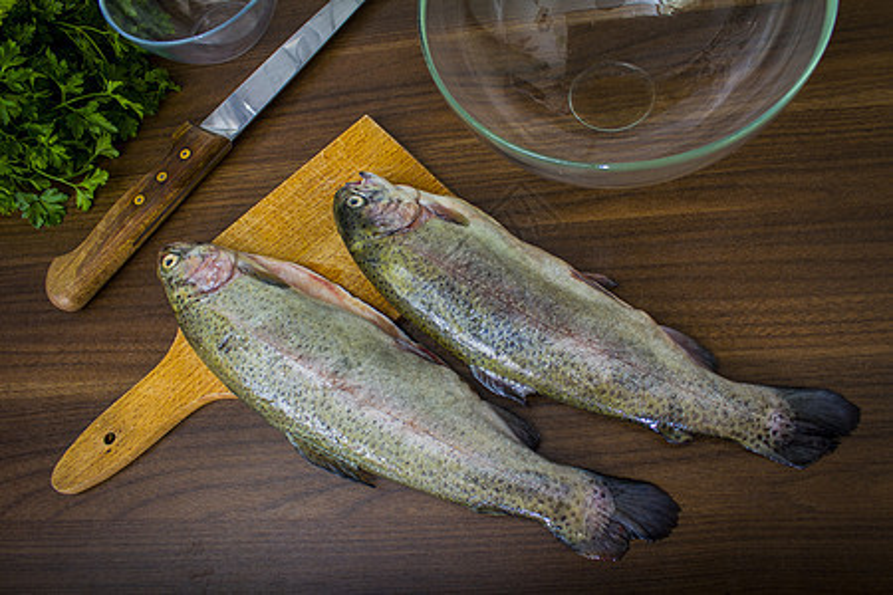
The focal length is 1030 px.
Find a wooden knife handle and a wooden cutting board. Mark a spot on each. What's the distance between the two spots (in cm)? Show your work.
Wooden knife handle: at (133, 219), depth ≈ 56.7 cm
Wooden cutting board: at (251, 233), depth ≈ 56.4 cm
Difference in the image plane ≈ 6.6 cm
Depth difference = 56.7 - 56.4 = 0.3 cm
Distance = √(difference in the image plane² + depth difference²) = √(6.6² + 0.3²) = 6.6 cm
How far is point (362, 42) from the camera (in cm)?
59.4
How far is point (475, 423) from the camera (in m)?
0.495
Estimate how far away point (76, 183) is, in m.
0.605
